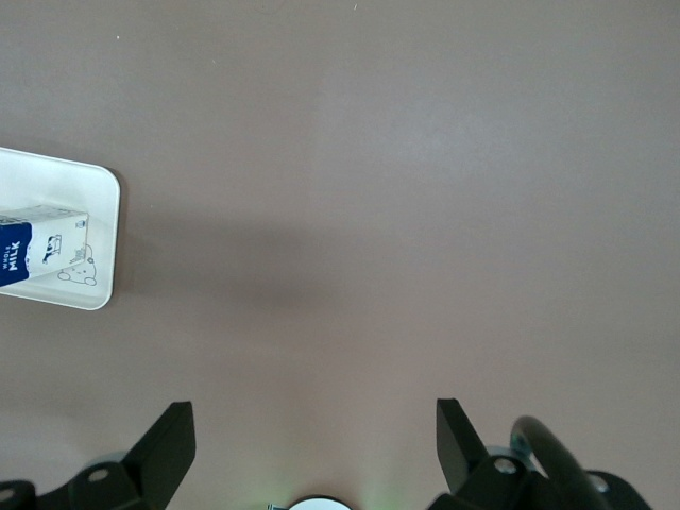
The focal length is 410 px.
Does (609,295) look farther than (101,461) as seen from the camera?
No

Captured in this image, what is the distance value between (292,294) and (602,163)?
1.567ft

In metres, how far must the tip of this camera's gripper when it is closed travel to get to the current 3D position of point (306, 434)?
0.551

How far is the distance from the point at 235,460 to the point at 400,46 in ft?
2.241

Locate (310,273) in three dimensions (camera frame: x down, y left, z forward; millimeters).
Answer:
(25, 47, 611)

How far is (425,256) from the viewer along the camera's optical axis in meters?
0.600

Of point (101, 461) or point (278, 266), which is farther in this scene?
point (101, 461)

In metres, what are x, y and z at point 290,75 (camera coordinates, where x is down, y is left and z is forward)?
(-0.246, 0.071, 0.558)

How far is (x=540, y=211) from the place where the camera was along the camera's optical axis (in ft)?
1.908

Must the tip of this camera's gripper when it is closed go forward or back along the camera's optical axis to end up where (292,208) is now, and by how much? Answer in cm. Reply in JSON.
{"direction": "forward", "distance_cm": 43.0}

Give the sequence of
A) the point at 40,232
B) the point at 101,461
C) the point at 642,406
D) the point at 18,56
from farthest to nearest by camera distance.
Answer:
the point at 101,461 → the point at 642,406 → the point at 18,56 → the point at 40,232

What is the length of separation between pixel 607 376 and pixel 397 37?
58.7 cm

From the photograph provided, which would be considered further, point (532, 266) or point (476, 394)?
point (476, 394)

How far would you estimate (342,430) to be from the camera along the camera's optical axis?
660 millimetres

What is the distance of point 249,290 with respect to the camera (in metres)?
0.620

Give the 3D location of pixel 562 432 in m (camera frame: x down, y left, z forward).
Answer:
(0.280, -0.349, 0.647)

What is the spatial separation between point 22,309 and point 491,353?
2.400ft

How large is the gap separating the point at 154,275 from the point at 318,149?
0.311 meters

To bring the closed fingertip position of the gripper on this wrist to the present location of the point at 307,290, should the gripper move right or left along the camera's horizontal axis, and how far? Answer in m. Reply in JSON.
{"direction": "left", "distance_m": 0.042}

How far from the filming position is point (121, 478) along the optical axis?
10.2 centimetres

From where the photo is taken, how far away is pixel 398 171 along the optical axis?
57.8 cm

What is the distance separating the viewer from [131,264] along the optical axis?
618mm

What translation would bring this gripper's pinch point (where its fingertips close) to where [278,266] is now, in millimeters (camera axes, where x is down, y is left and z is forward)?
(-46, 84, 447)

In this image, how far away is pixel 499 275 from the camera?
60.2cm

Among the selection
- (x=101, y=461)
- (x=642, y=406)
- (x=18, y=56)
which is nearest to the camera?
(x=18, y=56)

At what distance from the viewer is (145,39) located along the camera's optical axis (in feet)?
1.824

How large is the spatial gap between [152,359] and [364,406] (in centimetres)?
34.4
